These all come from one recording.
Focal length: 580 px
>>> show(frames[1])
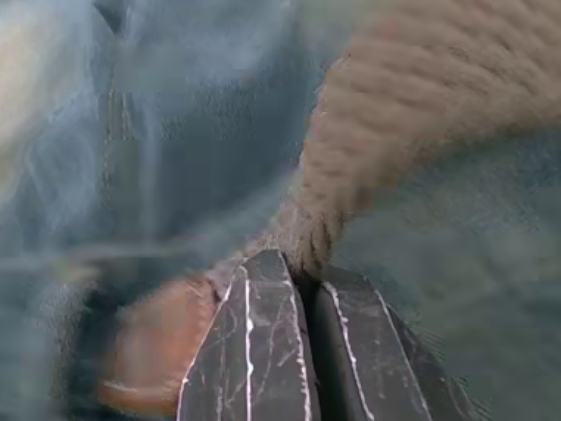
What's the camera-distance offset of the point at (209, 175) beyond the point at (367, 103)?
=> The point at (209, 175) is farther by 10.3 cm.
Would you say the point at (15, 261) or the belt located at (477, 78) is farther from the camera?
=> Probably the point at (15, 261).
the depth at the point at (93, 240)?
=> Its depth is about 19.7 cm.
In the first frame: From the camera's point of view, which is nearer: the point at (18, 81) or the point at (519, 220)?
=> The point at (519, 220) is closest.
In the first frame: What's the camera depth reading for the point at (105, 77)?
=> It's 24.4 cm away.
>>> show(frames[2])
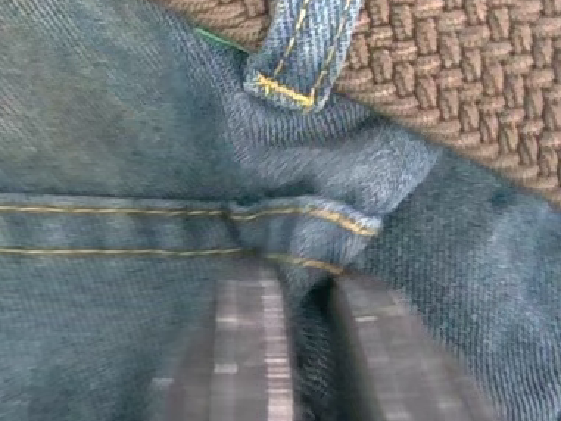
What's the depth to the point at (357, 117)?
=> Approximately 9.3 cm.
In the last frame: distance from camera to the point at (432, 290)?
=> Around 10.5 cm.
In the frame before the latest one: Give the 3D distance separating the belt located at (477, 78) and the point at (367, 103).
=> Somewhere around 1.6 cm.
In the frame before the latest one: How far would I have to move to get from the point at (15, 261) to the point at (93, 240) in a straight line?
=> Best guess: 4.2 cm.
